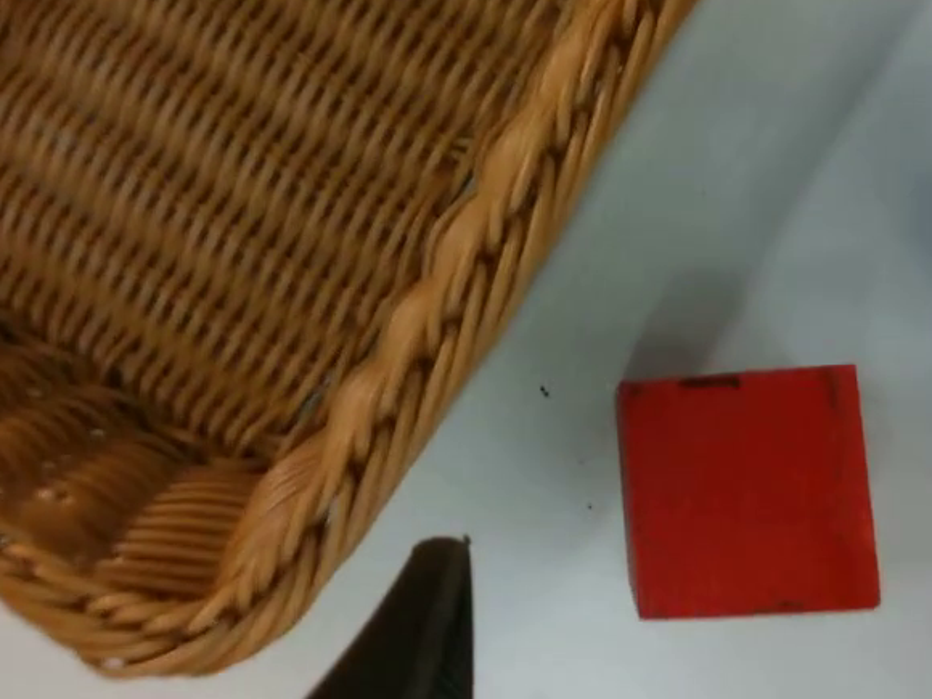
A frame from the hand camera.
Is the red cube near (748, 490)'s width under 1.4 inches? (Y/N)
N
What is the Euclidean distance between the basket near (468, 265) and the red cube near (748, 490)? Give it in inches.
2.8 inches
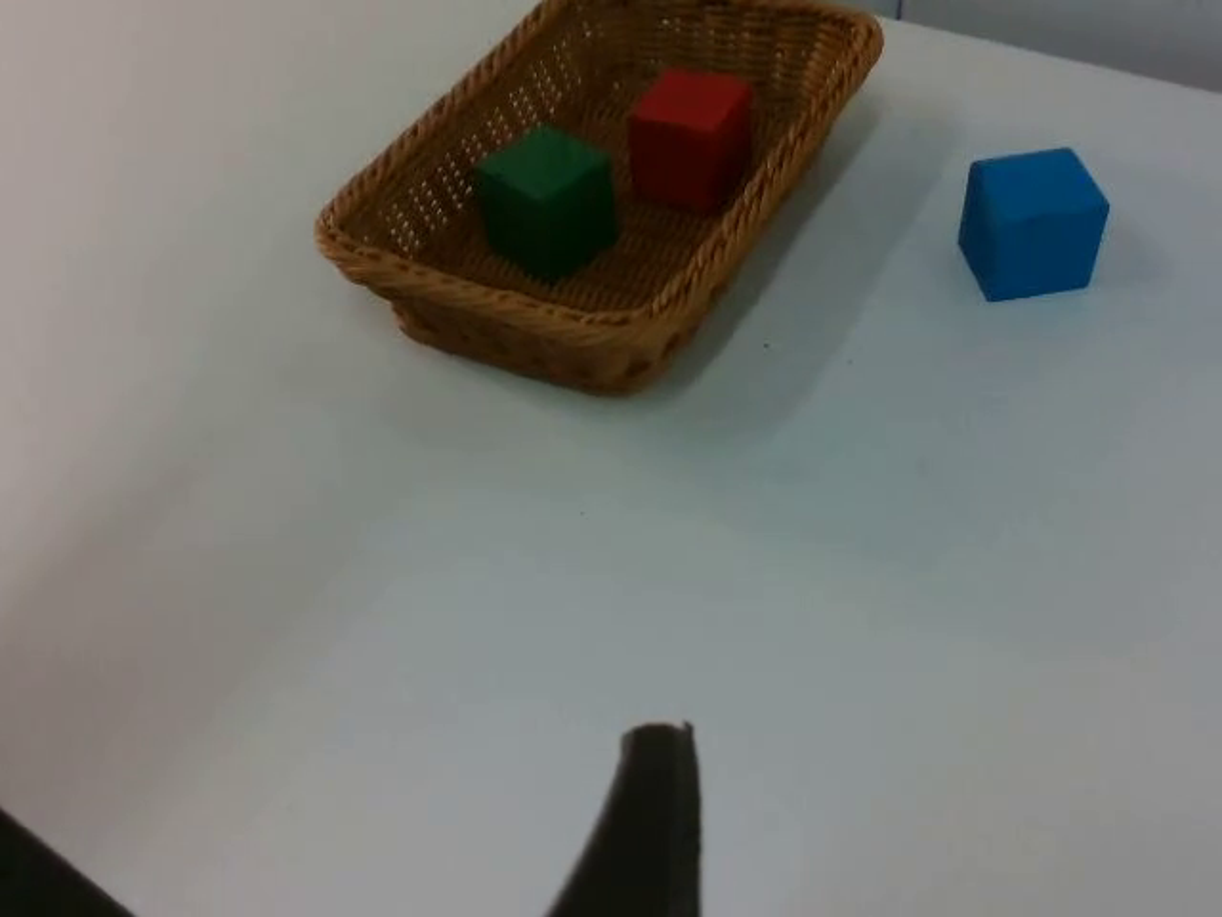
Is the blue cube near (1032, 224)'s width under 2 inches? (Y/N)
N
